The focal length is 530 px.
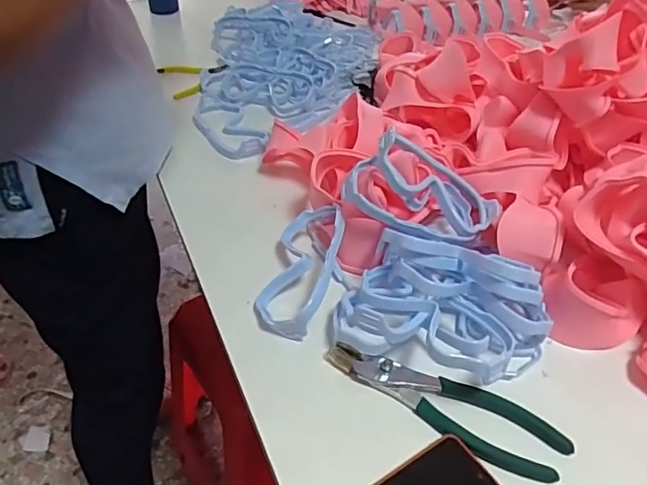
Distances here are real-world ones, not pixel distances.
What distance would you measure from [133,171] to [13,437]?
0.933 metres

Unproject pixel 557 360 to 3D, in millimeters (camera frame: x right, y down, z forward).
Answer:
(216, 109, 492)

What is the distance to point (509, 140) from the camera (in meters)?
0.635

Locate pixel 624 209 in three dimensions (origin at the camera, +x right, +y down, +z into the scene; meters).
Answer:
(0.283, -0.031, 0.502)

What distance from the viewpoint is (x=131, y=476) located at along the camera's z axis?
3.012 feet

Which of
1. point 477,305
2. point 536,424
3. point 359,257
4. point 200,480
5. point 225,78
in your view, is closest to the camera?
point 536,424

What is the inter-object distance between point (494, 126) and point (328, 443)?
0.423m

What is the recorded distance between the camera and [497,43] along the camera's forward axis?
0.719 m

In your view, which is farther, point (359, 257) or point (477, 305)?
point (359, 257)

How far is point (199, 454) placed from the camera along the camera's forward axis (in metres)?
1.155

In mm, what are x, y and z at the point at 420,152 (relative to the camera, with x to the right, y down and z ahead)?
(104, -96, 569)

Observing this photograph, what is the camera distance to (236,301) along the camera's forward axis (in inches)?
20.45

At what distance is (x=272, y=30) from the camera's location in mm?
991

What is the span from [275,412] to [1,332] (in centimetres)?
128.3

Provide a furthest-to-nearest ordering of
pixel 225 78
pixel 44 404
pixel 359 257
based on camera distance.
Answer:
pixel 44 404 → pixel 225 78 → pixel 359 257

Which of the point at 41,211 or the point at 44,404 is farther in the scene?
the point at 44,404

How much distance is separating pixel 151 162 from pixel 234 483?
0.691 metres

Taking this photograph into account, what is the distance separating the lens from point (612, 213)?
20.25 inches

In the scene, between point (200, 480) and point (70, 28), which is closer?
point (70, 28)

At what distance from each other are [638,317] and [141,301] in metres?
0.618

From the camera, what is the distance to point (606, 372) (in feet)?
1.598

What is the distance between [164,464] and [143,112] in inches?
34.78

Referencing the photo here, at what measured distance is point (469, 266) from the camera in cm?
51.2
